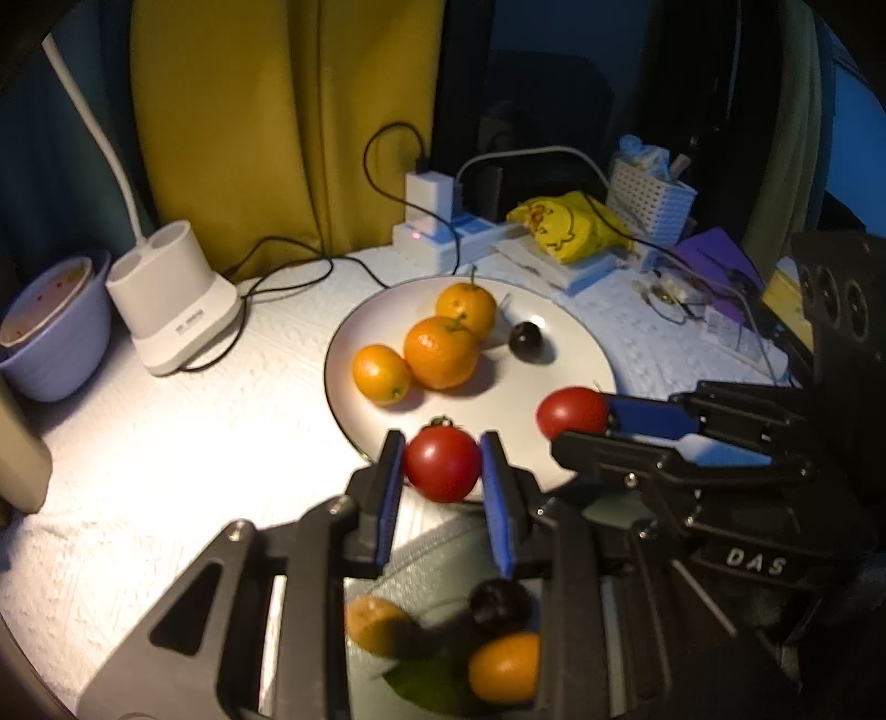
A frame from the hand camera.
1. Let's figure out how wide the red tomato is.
26mm
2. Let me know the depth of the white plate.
228mm
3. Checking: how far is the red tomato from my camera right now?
103mm
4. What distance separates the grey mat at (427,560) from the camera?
139mm
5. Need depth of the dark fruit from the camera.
107mm
